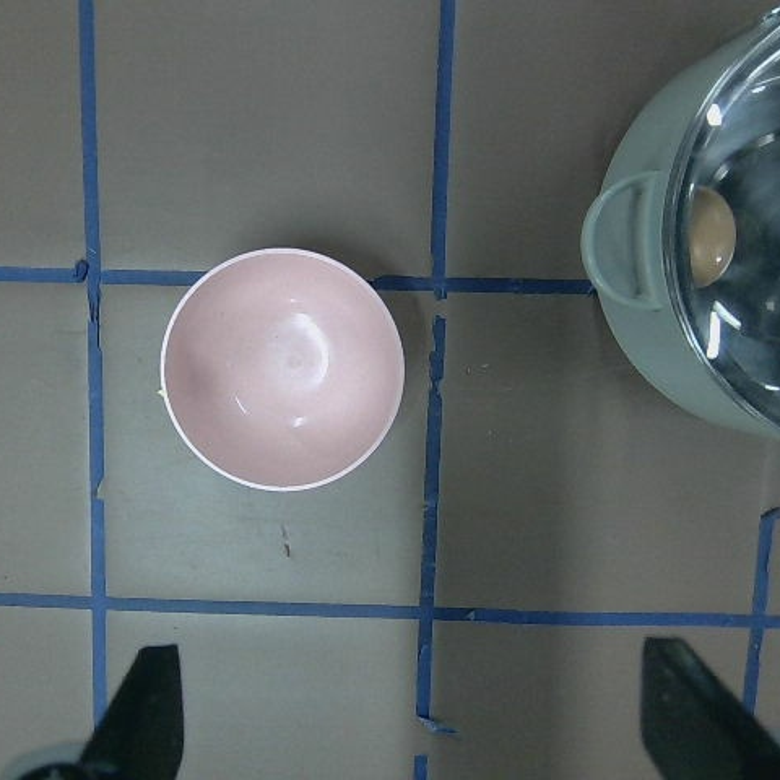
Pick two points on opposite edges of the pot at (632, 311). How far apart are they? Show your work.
Physical size ≈ 19.9 cm
Edge pixels: (721, 49), (721, 423)
Size in pixels = 423 - 49 = 374 px
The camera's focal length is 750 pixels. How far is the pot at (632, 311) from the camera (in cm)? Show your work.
Distance = focal length * physical size / size in pixels = 750 * 19.9 / 374 = 39.9 cm
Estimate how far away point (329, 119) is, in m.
0.498
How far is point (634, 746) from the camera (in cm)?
55.3
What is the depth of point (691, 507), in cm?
52.9
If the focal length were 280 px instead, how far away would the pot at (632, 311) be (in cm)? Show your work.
Distance = focal length * physical size / size in pixels = 280 * 19.9 / 374 = 14.9 cm
